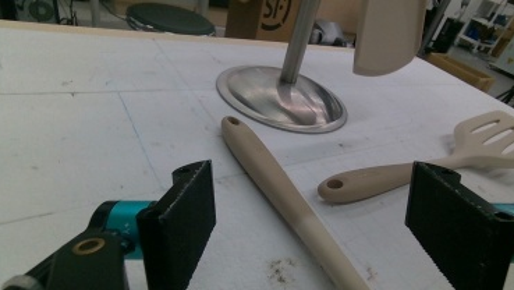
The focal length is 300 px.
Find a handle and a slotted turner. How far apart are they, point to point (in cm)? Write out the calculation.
Handle: pixel (252, 155), depth ≈ 21.4 cm
Slotted turner: pixel (499, 142), depth ≈ 33.0 cm
Gap in the image plane ≈ 26.0 cm
Depth gap = 33.0 − 21.4 = 11.6 cm
Straight-line distance = √(gap in the image plane² + depth gap²) = √(26.0² + 11.6²) = 28.5 cm
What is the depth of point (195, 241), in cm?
8.7
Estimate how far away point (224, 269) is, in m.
0.16
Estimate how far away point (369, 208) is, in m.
0.23
